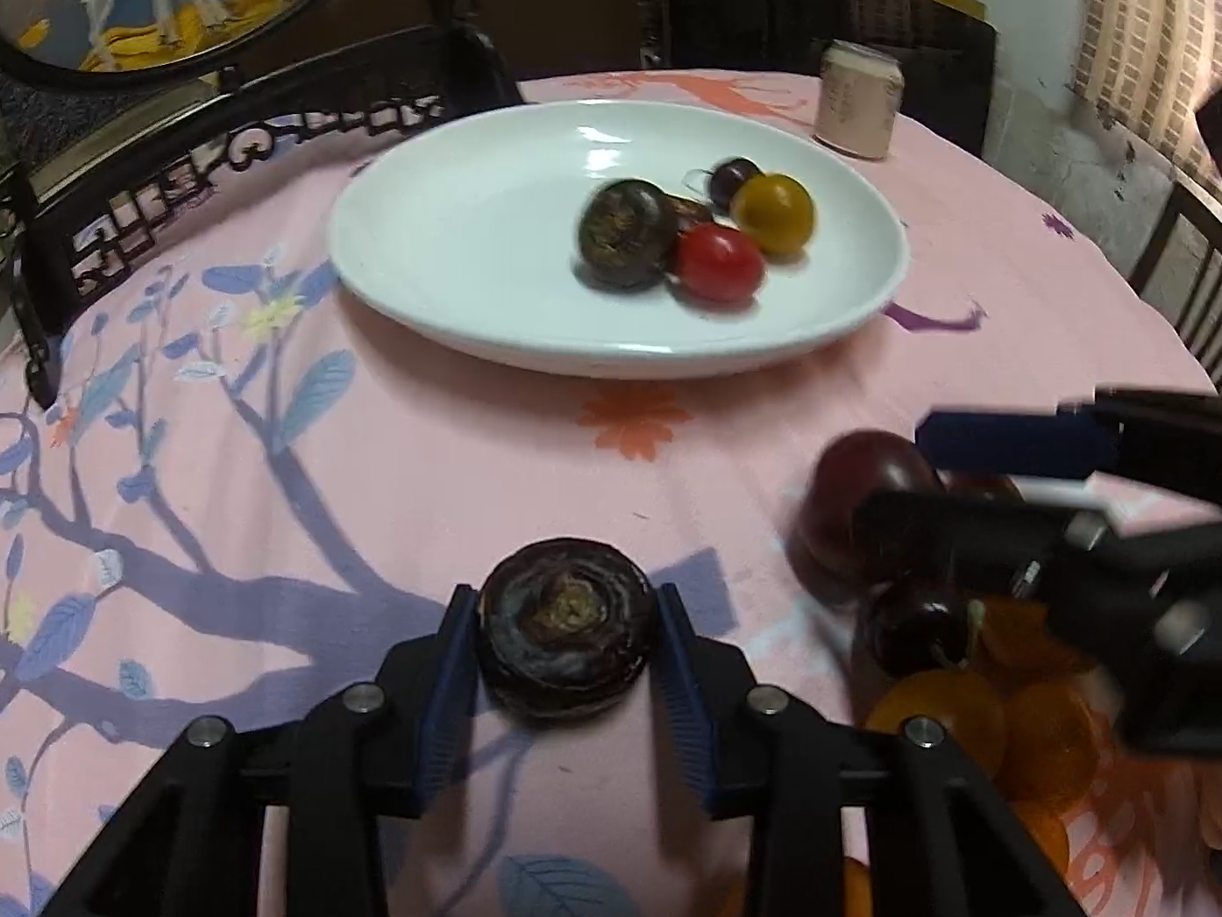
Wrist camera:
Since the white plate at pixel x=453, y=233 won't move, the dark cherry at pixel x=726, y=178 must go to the left in the image to meet it.
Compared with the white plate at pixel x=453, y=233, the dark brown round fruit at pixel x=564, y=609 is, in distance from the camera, closer.
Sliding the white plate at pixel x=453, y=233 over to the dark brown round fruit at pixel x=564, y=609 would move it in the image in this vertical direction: down.
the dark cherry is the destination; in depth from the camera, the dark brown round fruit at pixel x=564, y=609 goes farther
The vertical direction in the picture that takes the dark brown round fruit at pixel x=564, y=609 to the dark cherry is up.
